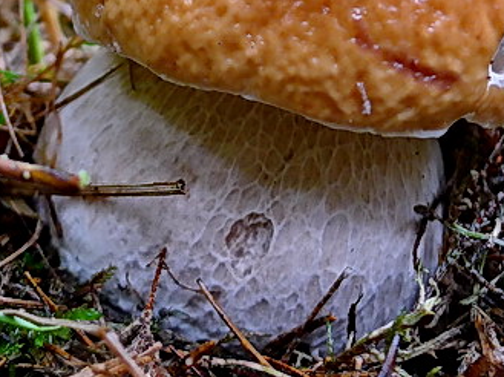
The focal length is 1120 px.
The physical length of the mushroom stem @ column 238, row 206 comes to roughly 83mm.
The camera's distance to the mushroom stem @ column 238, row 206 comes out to 223mm.
